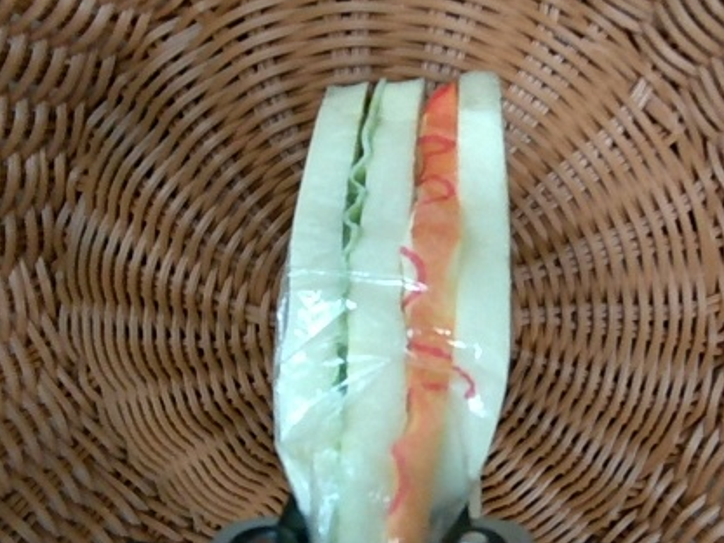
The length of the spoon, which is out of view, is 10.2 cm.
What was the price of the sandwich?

The photo cannot show that.

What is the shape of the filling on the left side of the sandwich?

Thin and wavy.

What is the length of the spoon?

10.2 cm.

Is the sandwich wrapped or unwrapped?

Partly wrapped in clear film.

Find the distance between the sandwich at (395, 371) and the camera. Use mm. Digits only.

136

